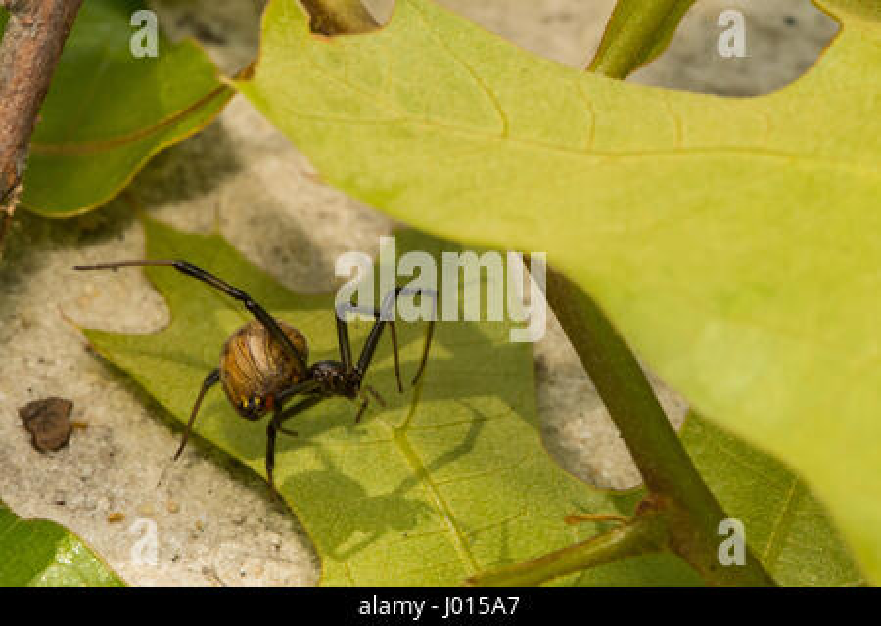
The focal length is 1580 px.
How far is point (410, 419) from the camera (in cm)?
17.9
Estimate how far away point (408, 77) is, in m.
0.142
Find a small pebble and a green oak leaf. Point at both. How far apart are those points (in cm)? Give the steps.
Small pebble: at (47, 423), depth ≈ 18.1 cm
Green oak leaf: at (388, 462), depth ≈ 17.5 cm
Difference across the image ≈ 3.9 cm
Depth difference = 18.1 − 17.5 = 0.6 cm
Total distance = √(difference across the image² + depth difference²) = √(3.9² + 0.6²) = 3.9 cm
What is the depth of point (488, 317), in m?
0.191
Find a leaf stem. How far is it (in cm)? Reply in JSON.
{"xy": [649, 437], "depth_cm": 15.6}
